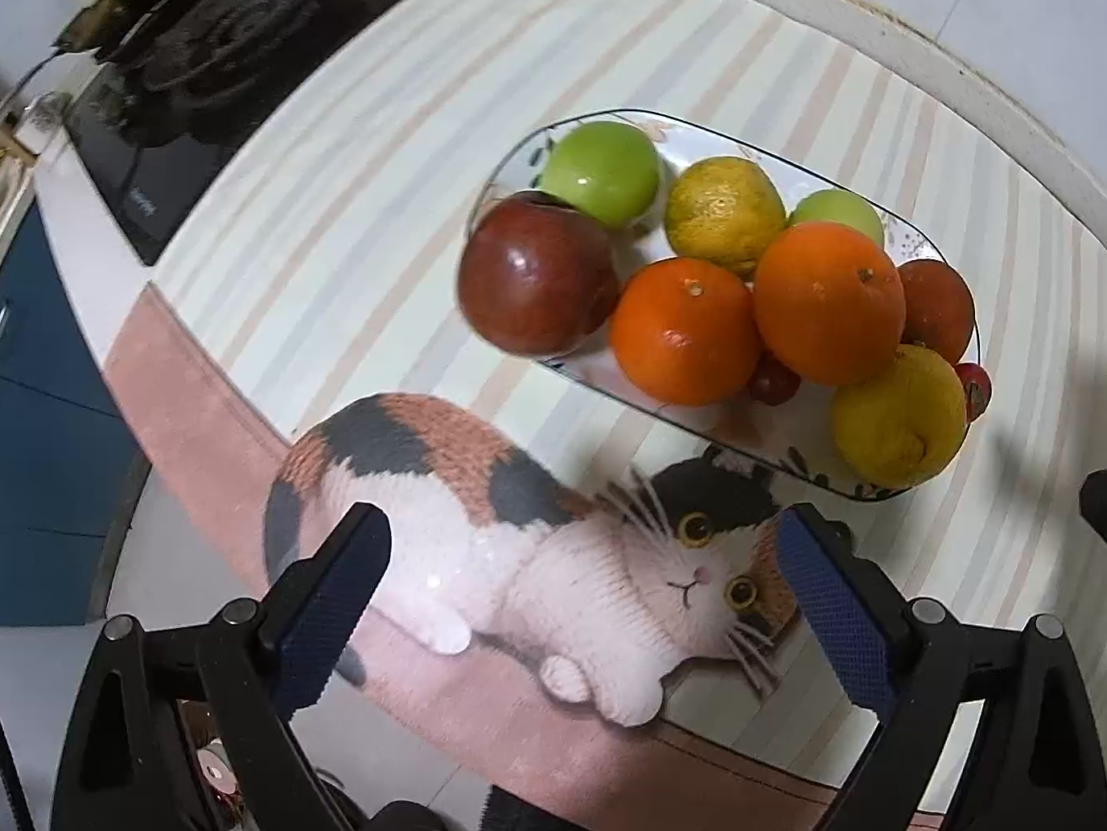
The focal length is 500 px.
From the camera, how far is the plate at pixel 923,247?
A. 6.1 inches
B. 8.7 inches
B. 8.7 inches
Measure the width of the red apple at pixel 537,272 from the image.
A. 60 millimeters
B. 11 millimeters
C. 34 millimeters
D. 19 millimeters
A. 60 millimeters
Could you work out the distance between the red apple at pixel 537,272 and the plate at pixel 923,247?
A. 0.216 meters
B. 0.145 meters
A. 0.216 meters
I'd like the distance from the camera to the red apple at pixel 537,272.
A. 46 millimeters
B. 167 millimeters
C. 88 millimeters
B. 167 millimeters
